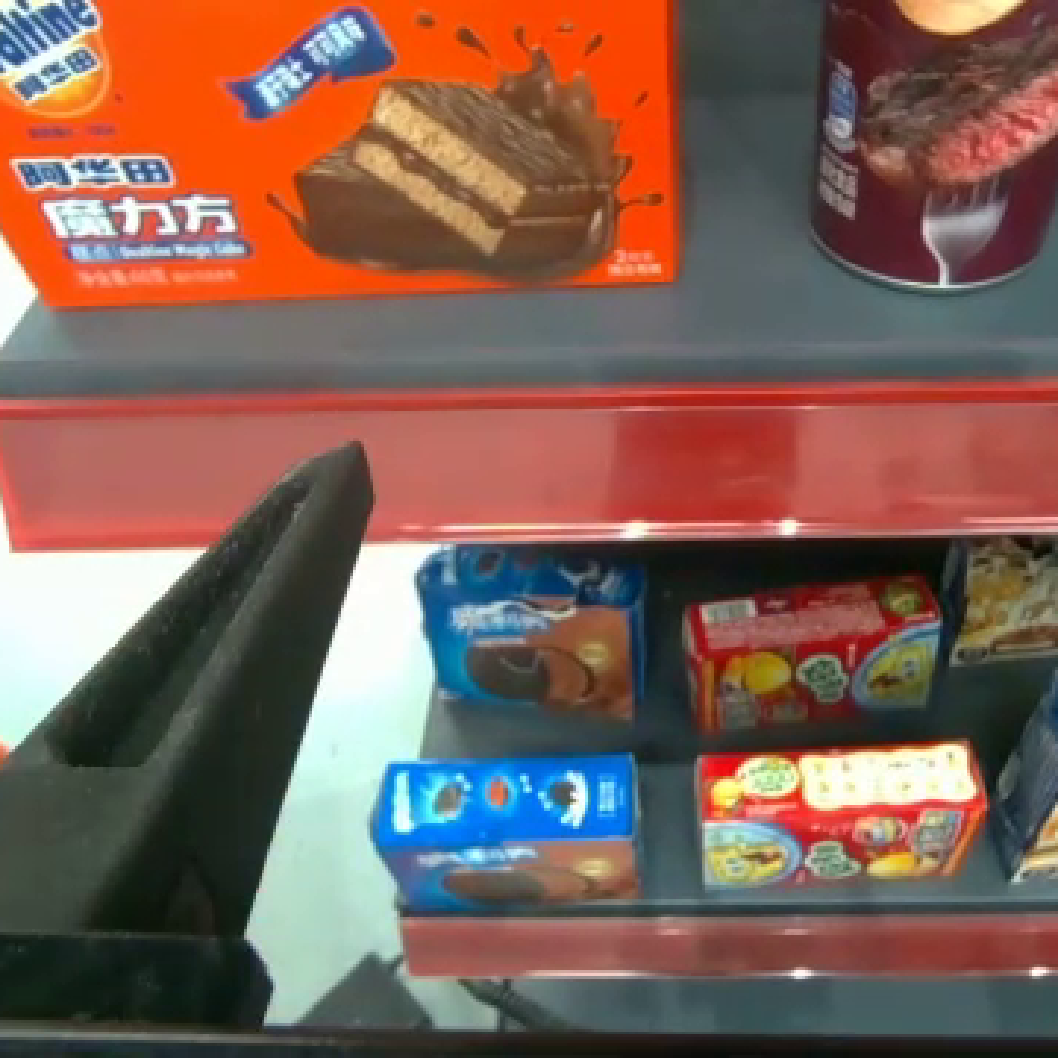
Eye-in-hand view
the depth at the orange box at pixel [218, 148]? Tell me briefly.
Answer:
About 8.9 inches.
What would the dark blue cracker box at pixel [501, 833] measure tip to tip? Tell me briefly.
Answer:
Somewhere around 5.2 inches.
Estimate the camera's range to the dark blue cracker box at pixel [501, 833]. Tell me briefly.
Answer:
About 18.8 inches from the camera.
